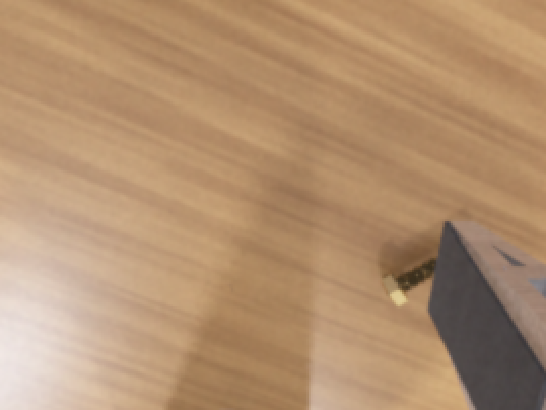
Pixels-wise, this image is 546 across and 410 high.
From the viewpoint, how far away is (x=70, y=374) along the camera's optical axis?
23.8 centimetres

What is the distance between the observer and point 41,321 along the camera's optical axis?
225mm

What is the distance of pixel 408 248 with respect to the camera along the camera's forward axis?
224 mm

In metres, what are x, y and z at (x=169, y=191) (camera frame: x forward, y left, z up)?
(0.205, 0.032, 0.004)

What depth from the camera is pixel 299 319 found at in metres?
0.234

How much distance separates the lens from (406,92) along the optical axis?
0.196 metres

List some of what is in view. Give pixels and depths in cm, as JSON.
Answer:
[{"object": "bolt", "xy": [406, 281], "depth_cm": 22.2}]

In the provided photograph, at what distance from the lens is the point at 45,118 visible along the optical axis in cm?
18.9

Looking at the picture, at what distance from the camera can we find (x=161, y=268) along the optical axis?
0.718ft

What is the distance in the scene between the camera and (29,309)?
0.729ft
